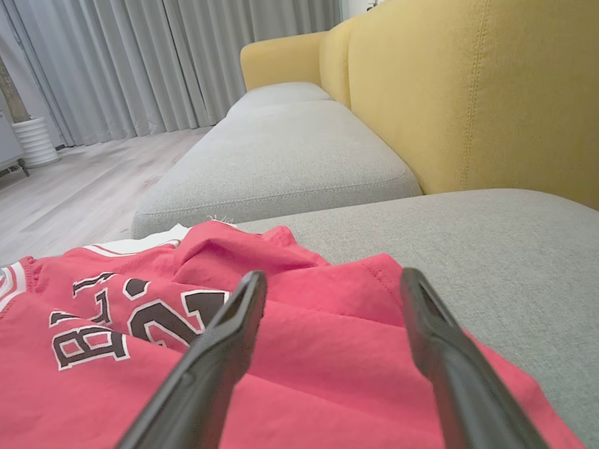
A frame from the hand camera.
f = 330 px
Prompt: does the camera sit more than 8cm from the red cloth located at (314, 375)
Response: yes

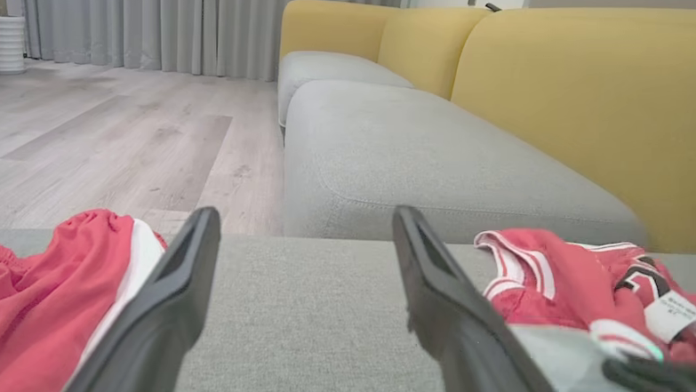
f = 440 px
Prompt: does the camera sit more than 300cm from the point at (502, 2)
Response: no

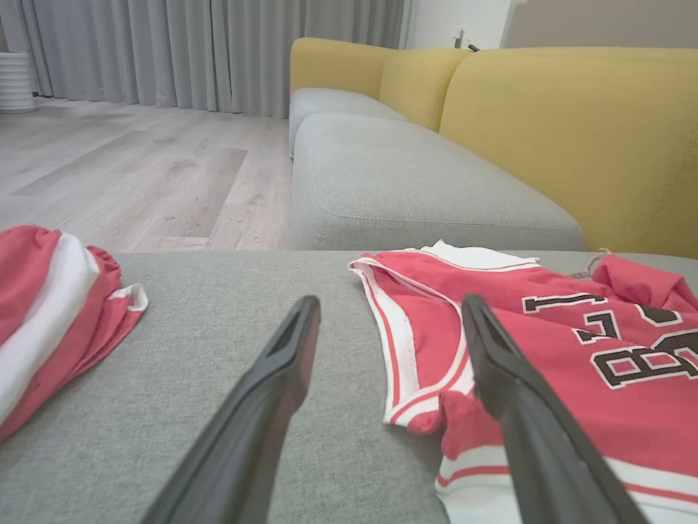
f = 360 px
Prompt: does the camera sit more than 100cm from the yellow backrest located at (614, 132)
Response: no

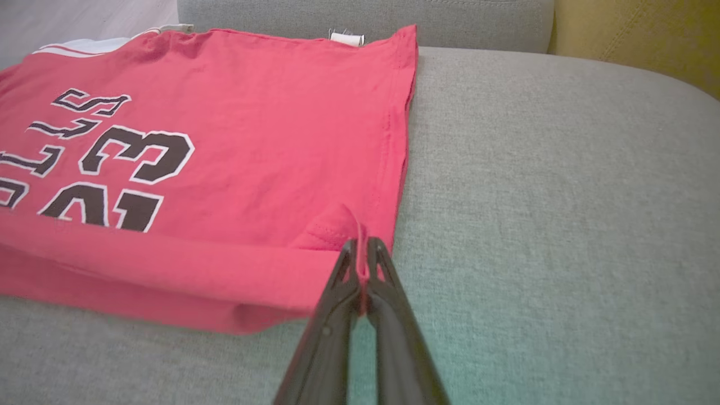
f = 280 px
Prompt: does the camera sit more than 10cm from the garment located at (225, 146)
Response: yes

